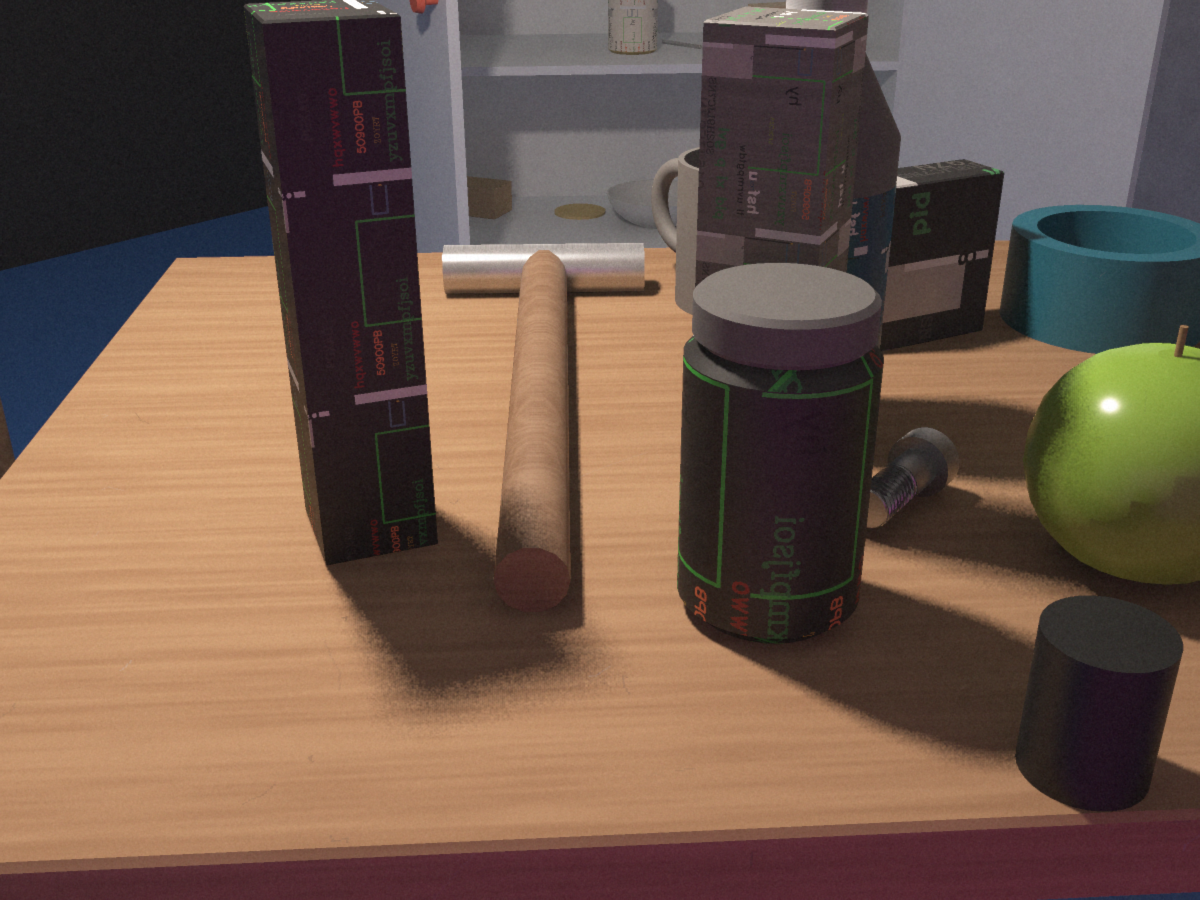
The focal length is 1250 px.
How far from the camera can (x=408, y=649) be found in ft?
1.297

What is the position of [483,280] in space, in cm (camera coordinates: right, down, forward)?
(-6.4, -9.3, 68.5)

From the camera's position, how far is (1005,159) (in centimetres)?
170.6

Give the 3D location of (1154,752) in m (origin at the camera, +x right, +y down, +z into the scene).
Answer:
(0.144, 0.079, 0.326)

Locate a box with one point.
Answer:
[347, 268]

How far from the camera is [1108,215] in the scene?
2.196ft

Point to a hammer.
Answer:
[539,397]

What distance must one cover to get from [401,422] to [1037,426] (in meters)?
0.216

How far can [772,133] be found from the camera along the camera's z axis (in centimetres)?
41.0

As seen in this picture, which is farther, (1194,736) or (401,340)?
(401,340)

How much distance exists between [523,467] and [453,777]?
140 millimetres

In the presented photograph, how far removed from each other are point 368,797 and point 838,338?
179 millimetres

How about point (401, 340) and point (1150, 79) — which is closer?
point (401, 340)

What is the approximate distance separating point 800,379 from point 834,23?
0.123 metres

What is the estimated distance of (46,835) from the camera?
32.3cm

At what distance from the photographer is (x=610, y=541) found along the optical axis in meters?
0.455

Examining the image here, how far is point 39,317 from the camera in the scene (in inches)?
96.59

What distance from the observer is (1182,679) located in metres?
0.380

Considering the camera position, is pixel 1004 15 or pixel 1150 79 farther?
pixel 1004 15
